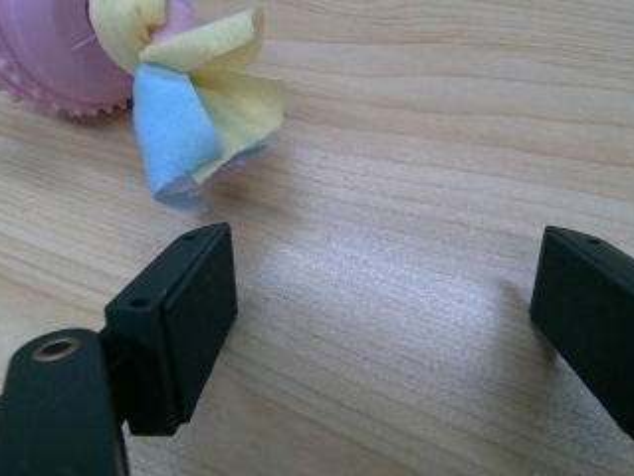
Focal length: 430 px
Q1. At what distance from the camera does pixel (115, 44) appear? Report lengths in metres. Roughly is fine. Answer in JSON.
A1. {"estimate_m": 0.10}

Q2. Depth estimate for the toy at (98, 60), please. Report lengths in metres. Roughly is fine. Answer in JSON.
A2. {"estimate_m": 0.11}

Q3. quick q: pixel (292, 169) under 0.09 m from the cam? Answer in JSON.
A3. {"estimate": false}

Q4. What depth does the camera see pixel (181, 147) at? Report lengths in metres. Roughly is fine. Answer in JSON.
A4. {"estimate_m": 0.09}

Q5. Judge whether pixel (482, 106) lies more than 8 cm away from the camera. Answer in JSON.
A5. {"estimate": true}

